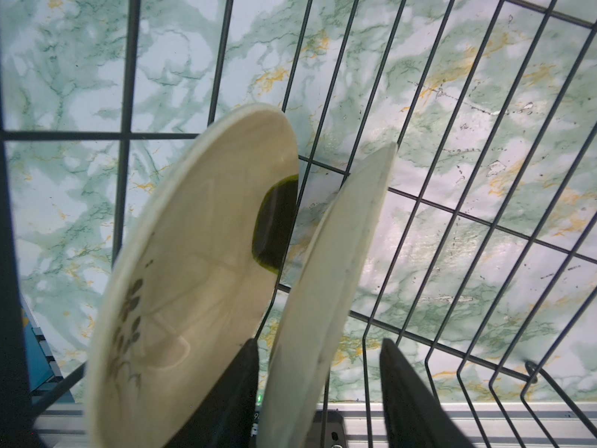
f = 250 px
Q1. 0.4 m — is the spot at pixel (24, 158) closer than that to the camera? True or false?
A1. true

Q2. Quick one: depth of the spot at pixel (283, 93)?
A2. Around 0.182 m.

Q3. Find the distance between the spot at pixel (435, 211) and the camera.
A3. 0.184 m, roughly.

Q4. what is distance between the spot at pixel (24, 158) and the spot at pixel (304, 137)
A4. 0.263 m

